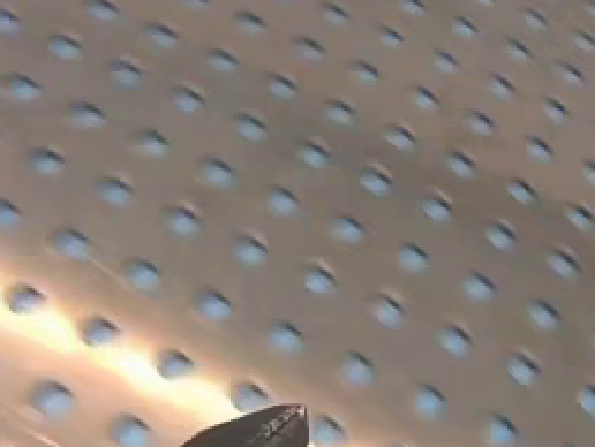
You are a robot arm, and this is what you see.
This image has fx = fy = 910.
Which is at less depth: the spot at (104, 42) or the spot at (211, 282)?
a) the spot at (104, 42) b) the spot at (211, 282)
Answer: b
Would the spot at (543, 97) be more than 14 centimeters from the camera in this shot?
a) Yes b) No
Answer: a
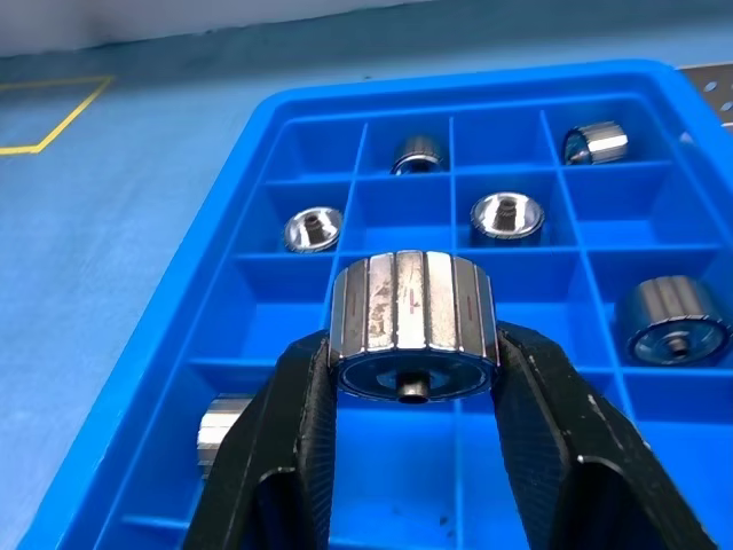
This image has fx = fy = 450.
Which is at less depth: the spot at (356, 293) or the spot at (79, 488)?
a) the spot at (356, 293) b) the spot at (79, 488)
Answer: a
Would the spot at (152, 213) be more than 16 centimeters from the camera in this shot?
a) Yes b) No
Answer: a
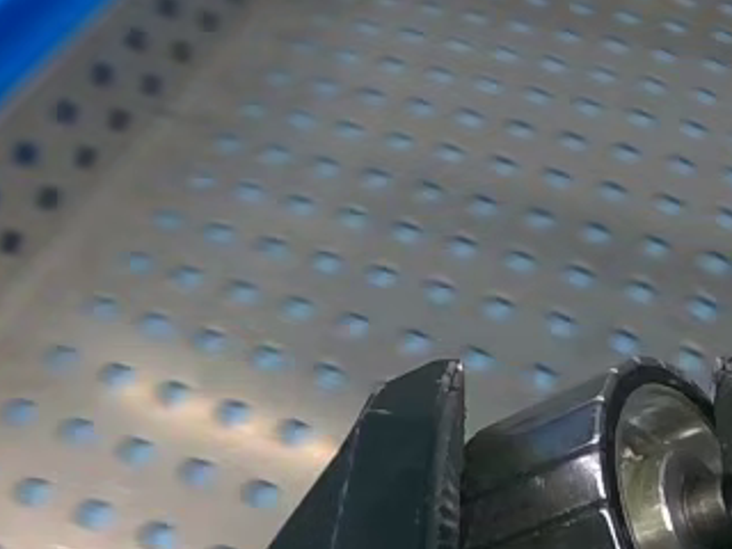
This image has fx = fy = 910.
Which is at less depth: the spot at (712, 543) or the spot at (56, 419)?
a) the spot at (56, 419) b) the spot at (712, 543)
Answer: b
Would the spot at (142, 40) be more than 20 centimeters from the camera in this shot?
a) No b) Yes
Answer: b
